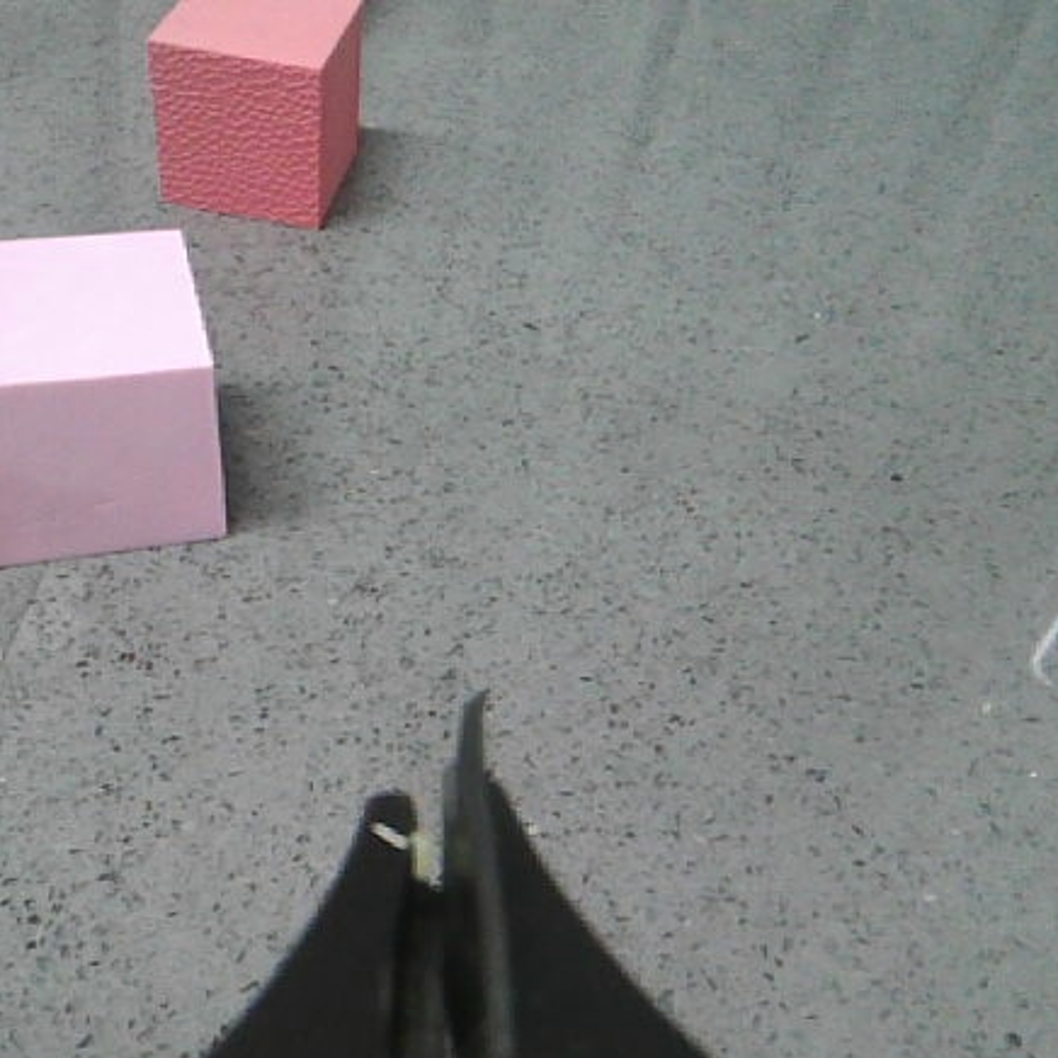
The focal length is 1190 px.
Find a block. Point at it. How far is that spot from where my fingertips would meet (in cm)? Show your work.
Where the fingertips would meet: at (447, 882), depth: about 11.7 cm
Block: at (256, 78), depth: about 40.1 cm
Ahead = object depth - fingertip depth = 40.1 - 11.7 = 28.4 cm
Right of the fingertips: about -5.7 cm
Down from the fingertips: about -19.1 cm
Distance = sqrt(ahead^2 + right^2 + down^2) = sqrt(28.4^2 + (-5.7)^2 + (-19.1)^2) = 34.7 cm
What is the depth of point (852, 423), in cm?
38.3
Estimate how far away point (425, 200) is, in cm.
46.1
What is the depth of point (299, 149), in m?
0.416
